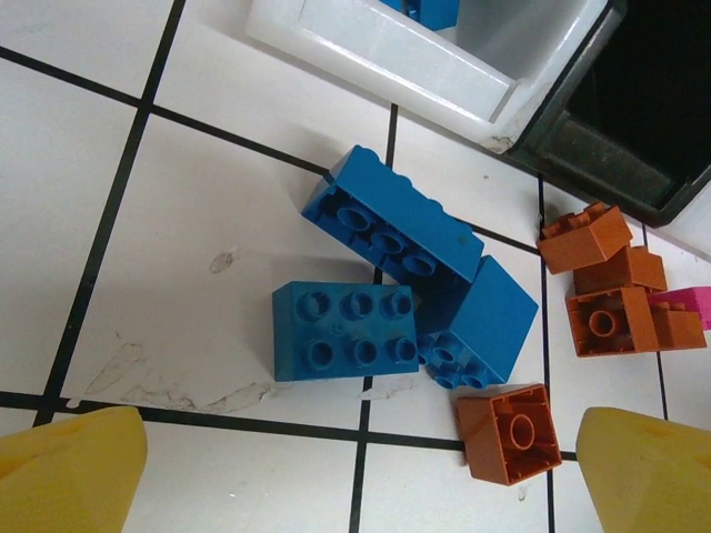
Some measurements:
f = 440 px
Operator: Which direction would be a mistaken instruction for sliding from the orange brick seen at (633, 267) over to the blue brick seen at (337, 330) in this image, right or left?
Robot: right
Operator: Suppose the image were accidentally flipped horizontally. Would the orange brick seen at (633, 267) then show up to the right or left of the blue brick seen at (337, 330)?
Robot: left
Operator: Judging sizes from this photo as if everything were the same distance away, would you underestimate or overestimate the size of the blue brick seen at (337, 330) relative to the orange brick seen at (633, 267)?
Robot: overestimate
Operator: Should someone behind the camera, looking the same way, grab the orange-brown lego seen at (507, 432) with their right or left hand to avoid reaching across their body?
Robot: right
